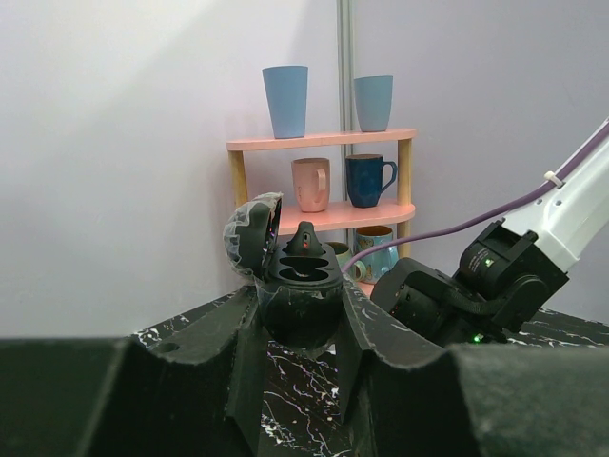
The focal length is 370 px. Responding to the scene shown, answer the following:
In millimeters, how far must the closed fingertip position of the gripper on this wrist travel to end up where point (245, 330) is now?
65

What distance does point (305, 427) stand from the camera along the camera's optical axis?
49.8 cm

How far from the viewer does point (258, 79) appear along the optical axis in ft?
2.778

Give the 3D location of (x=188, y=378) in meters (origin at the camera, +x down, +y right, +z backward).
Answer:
(0.018, -0.014, -0.045)

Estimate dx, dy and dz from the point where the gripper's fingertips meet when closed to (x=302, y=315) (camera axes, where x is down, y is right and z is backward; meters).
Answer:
(0.006, 0.001, 0.038)

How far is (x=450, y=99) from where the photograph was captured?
0.842m

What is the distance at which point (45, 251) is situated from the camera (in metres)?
0.619

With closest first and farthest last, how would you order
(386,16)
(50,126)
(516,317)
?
(516,317), (50,126), (386,16)

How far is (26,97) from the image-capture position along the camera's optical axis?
0.562 meters

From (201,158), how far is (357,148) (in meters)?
0.468

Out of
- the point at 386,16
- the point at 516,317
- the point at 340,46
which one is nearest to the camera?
the point at 516,317

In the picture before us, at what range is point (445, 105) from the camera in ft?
2.794

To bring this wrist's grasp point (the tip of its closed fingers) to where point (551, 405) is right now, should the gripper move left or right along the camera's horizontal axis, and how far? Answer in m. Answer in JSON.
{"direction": "right", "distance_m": 0.022}

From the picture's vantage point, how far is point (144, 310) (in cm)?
76.1

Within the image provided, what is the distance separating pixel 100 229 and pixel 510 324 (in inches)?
26.03

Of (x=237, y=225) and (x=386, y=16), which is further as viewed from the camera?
(x=386, y=16)

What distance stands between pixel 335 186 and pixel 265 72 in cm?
43.9

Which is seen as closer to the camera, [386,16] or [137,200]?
[137,200]

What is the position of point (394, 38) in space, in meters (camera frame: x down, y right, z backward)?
(-0.475, 0.218, -0.904)

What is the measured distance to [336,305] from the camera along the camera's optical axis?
0.110 m

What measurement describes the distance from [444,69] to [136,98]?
657 millimetres

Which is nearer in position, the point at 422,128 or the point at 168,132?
the point at 168,132

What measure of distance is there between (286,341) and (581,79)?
814 millimetres

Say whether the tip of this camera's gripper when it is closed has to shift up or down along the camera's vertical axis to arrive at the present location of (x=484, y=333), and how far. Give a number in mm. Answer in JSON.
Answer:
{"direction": "down", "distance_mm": 78}

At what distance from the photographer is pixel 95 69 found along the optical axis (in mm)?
618

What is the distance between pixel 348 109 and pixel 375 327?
103.0cm

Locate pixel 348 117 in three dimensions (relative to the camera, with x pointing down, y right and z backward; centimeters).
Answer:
(-32.5, 12.2, -105.2)
